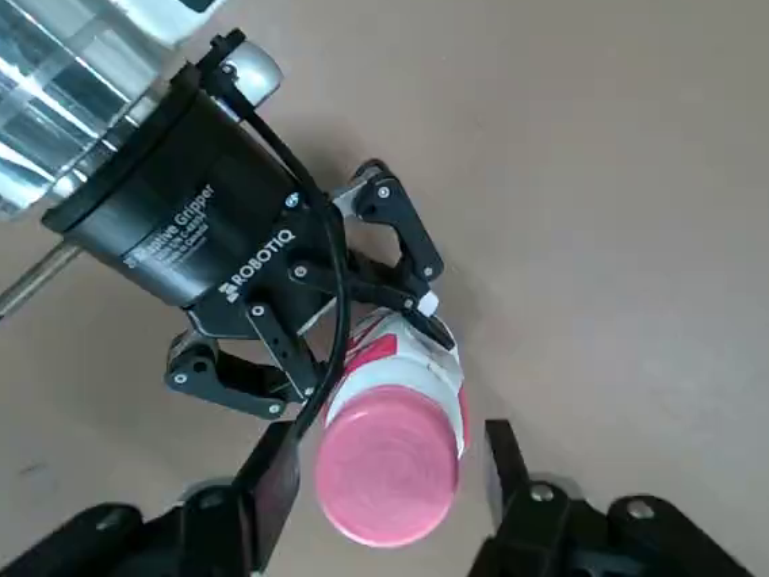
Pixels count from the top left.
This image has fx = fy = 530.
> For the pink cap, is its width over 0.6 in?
Yes.
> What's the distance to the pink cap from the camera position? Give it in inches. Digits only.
6
